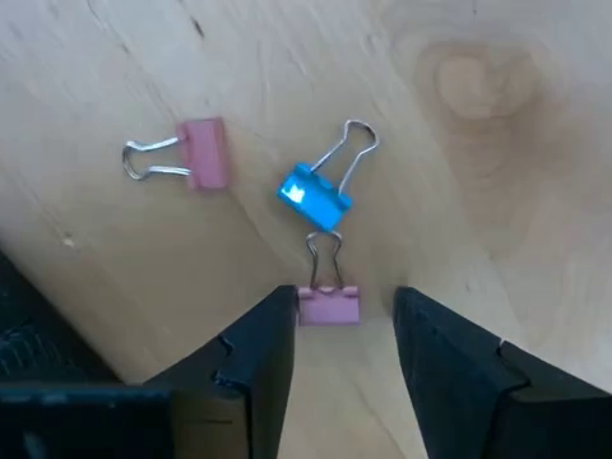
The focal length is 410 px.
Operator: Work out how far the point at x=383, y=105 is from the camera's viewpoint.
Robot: 8.7 cm
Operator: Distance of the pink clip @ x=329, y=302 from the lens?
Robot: 10.0 cm
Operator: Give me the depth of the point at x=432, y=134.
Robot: 8.8 cm
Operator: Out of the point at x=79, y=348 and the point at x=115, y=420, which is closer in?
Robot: the point at x=115, y=420
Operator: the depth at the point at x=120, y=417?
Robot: 3.5 cm
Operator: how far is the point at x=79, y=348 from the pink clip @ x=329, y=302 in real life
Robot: 6.9 cm
